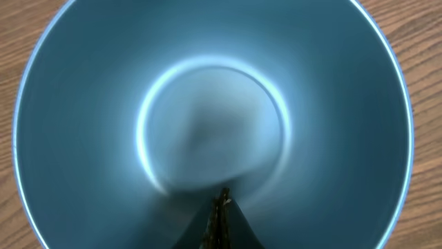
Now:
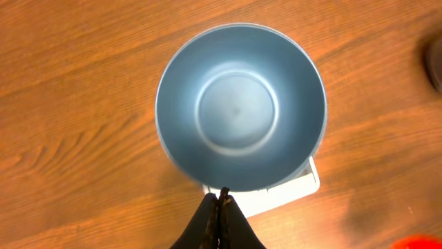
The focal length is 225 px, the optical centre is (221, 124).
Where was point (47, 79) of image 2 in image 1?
out of view
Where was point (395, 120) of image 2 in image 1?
out of view
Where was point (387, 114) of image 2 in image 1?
out of view
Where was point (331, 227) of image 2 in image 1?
out of view
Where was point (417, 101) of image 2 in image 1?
out of view
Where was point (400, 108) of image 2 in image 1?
out of view
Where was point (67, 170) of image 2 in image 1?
out of view
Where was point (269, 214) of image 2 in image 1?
out of view
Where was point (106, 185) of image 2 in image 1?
out of view
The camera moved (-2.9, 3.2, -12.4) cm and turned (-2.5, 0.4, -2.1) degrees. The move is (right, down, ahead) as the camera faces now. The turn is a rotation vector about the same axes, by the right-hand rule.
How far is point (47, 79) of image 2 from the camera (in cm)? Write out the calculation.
In image 1: out of view, so can't triangulate
Depth ≈ 32.3 cm
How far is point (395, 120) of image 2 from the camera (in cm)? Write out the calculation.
In image 1: out of view, so can't triangulate
Depth ≈ 31.8 cm
